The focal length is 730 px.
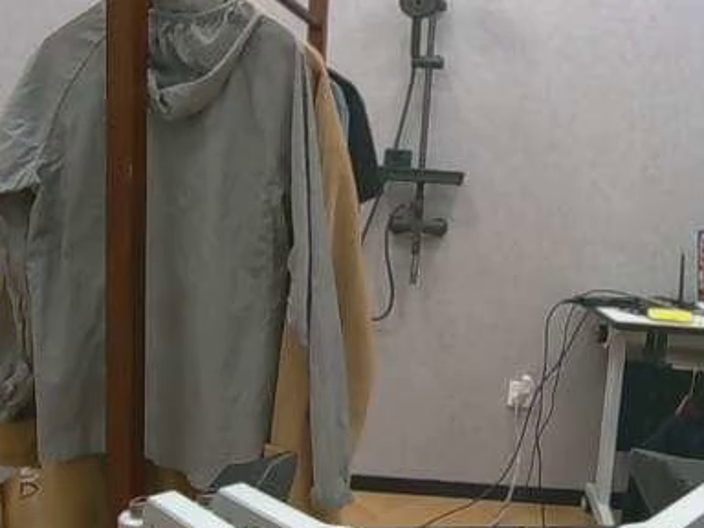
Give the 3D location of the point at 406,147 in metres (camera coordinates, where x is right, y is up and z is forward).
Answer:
(0.184, 0.385, 2.407)

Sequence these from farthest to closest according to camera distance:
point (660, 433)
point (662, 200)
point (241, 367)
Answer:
point (662, 200) > point (660, 433) > point (241, 367)

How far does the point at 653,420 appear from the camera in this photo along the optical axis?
2.144m

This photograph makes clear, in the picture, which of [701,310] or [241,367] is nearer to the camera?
[241,367]

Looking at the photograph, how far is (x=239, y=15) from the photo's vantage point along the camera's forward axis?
3.132ft

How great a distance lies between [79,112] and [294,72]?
0.324 meters

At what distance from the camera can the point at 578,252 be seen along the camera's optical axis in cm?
236.8

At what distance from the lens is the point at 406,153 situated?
7.600ft

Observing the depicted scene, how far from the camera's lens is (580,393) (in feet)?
7.857

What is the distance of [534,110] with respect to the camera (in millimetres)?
2353

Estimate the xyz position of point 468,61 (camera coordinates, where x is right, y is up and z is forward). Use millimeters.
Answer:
(386, 664, 2367)

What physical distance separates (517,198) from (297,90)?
61.90 inches

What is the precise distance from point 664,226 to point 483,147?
26.19 inches

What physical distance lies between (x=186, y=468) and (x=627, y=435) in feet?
5.245

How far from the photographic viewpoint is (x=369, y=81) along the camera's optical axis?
240.2 centimetres

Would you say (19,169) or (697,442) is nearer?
(19,169)

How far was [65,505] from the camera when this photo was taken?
3.634ft

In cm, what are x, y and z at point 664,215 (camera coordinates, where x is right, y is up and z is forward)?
(104.8, 16.5, 232.6)

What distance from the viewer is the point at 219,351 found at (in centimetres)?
99.2

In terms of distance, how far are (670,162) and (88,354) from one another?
6.393ft

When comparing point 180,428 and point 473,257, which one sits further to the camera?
point 473,257

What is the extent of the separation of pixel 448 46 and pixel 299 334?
5.579 feet

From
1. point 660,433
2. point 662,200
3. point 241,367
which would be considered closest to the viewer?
point 241,367
